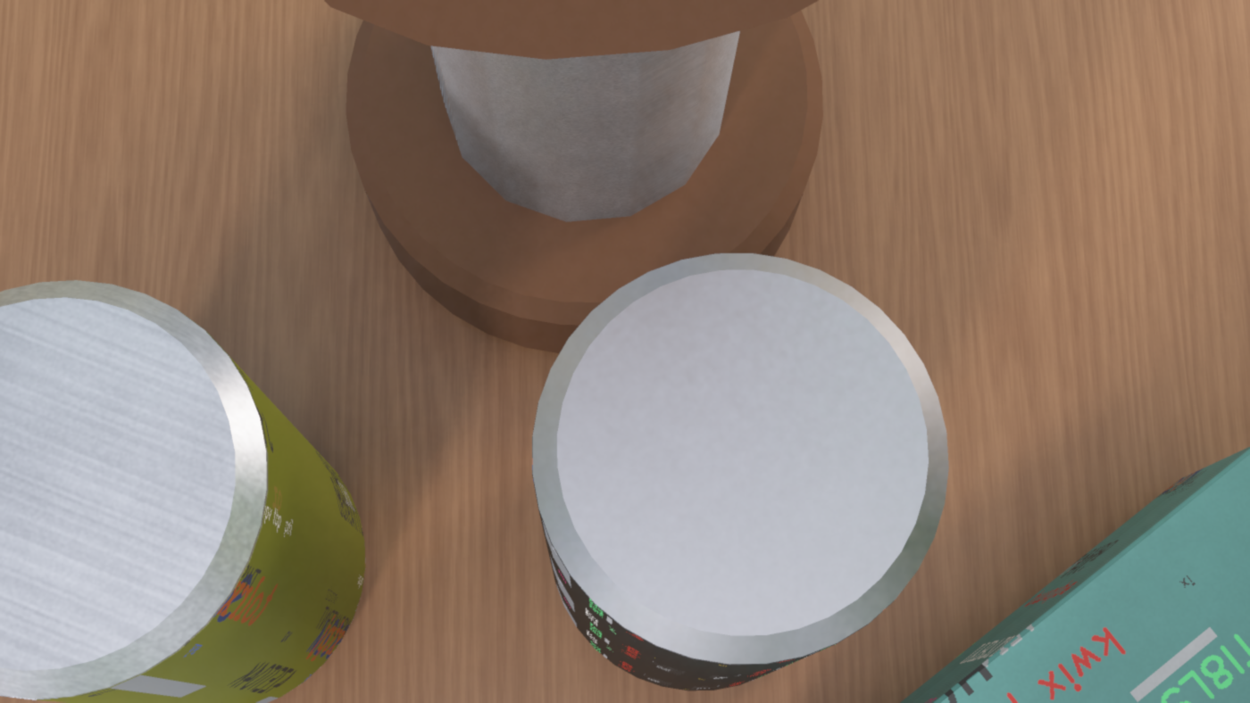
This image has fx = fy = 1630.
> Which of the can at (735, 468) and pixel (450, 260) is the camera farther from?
Pixel (450, 260) is further away.
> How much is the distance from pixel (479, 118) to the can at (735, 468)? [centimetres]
Roughly 10.0 cm in a straight line.
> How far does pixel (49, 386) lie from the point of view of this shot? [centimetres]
About 25.4 cm from the camera.
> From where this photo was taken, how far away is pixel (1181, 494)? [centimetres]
It's roughly 34.5 cm from the lens.
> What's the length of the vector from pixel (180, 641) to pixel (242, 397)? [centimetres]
approx 3.9 cm
